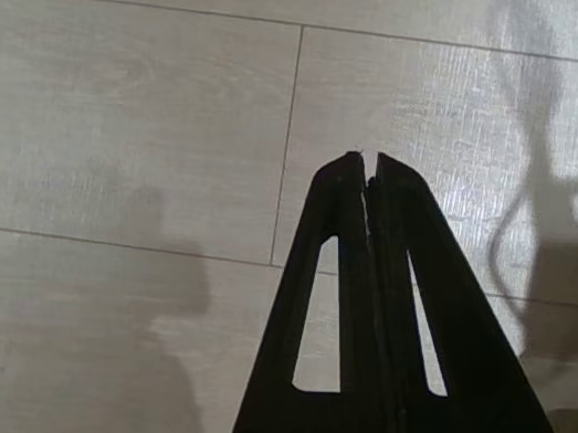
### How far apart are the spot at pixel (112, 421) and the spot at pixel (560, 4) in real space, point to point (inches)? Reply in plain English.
The distance is about 20 in.

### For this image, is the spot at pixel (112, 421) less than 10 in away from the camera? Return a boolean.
false

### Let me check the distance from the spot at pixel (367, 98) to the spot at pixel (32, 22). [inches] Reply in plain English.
It's about 11 in.

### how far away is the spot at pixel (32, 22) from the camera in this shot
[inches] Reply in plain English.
Roughly 23 in from the viewpoint.

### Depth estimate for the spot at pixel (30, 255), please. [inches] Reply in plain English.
Approximately 23 in.

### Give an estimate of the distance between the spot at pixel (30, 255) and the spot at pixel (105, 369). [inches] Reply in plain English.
About 4 in apart.

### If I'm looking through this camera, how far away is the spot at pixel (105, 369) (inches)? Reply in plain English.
23 in from the camera.

